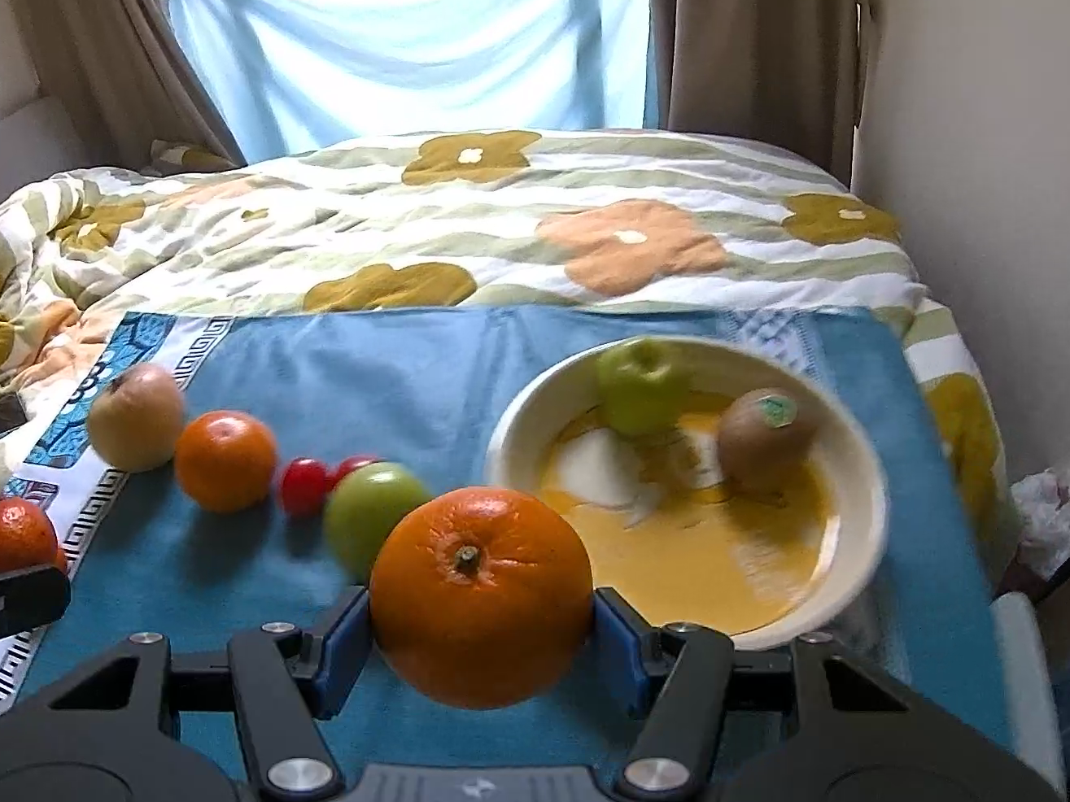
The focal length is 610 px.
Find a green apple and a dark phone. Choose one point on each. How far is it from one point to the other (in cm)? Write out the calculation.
Green apple: pixel (375, 496), depth ≈ 27.4 cm
Dark phone: pixel (4, 411), depth ≈ 79.3 cm
Gap across the image ≈ 75.4 cm
Depth gap = 79.3 − 27.4 = 51.9 cm
Straight-line distance = √(gap across the image² + depth gap²) = √(75.4² + 51.9²) = 91.5 cm
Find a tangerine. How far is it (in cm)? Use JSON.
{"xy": [225, 456], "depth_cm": 31.3}
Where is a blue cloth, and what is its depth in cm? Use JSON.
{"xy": [416, 390], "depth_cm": 39.7}
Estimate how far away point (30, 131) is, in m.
1.172
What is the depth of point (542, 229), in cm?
91.0
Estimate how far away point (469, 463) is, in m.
0.346
